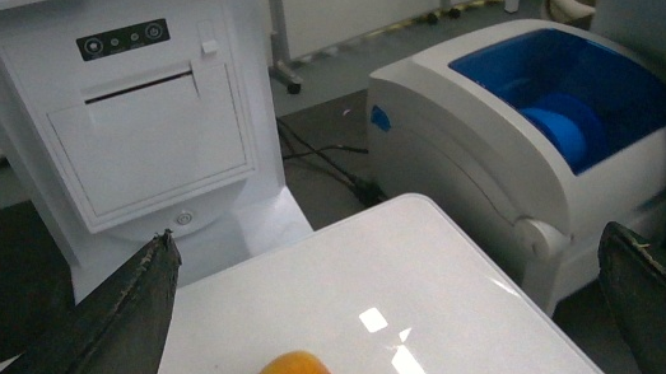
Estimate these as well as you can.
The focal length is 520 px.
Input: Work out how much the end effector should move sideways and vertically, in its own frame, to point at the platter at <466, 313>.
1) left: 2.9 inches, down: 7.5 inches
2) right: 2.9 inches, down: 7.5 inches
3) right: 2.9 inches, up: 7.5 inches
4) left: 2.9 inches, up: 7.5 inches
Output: 2) right: 2.9 inches, down: 7.5 inches
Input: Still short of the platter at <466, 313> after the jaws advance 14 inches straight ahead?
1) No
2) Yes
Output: 1) No
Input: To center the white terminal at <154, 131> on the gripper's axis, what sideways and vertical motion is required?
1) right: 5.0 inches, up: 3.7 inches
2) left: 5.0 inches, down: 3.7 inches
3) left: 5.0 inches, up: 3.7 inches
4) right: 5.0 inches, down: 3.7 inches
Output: 2) left: 5.0 inches, down: 3.7 inches
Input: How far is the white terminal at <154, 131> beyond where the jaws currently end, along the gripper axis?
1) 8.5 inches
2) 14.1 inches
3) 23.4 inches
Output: 1) 8.5 inches
